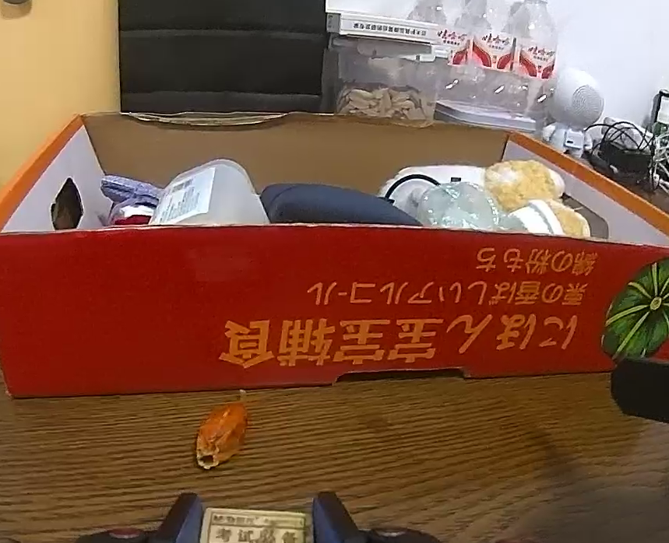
### Find the real distance, not the image one, between the spot at 226,170 and the spot at 389,155. (Unit: centimetres)
19.7 cm

### Find the real distance, not the image one, between the spot at 593,225 and the spot at 27,429. (Unit: centimetres)
32.5 cm

### Find the real distance, not the image one, between the spot at 149,89 and the spot at 464,433. (Unit: centimetres)
43.7 cm

### Camera-to-spot at 593,225 range, in centimetres?
33.9 cm

### Is the spot at 464,433 further away from the camera than the spot at 226,170?
no

